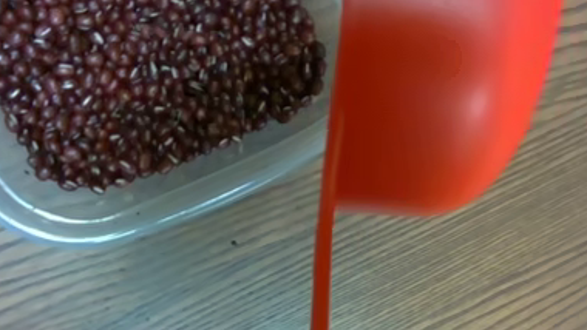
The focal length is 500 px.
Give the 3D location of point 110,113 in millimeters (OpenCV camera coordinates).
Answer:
(-77, -21, 221)

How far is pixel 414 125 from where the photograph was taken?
10.0 centimetres

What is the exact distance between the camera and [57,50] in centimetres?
21.1

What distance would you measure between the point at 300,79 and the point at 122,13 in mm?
79

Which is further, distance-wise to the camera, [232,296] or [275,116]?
[232,296]

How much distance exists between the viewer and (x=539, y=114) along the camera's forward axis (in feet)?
1.015

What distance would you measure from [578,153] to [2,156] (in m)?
0.325

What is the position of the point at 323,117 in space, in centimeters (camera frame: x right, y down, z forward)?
(1.7, -2.5, 27.4)

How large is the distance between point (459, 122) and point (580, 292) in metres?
0.317

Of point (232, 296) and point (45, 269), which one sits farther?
point (232, 296)

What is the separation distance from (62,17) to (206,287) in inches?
5.88

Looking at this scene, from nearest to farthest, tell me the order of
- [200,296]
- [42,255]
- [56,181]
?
[56,181] → [42,255] → [200,296]

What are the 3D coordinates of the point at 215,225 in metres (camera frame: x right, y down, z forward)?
(-0.042, 0.033, 0.273)

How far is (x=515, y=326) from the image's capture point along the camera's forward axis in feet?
1.092

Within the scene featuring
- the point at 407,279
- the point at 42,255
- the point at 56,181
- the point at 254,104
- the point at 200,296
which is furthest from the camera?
the point at 407,279

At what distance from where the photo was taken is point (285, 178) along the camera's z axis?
277 mm

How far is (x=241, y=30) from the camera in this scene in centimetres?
23.0

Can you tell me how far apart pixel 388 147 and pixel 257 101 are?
5.44 inches

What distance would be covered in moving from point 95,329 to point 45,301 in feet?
0.093

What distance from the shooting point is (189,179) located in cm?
26.0

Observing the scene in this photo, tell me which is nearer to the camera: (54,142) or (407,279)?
(54,142)

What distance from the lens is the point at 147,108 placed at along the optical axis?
0.225 metres

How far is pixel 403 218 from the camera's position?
0.981ft
